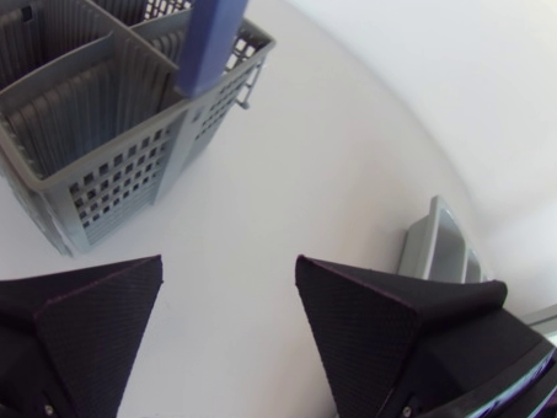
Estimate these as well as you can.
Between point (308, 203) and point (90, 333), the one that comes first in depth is point (90, 333).
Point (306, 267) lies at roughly 4.1 inches from the camera.
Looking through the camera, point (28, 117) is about 3.3 inches away.
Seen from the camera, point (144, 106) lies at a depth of 4.9 inches.
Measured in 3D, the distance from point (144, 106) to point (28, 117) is 2.4 inches.
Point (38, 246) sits 5.3 inches from the camera.
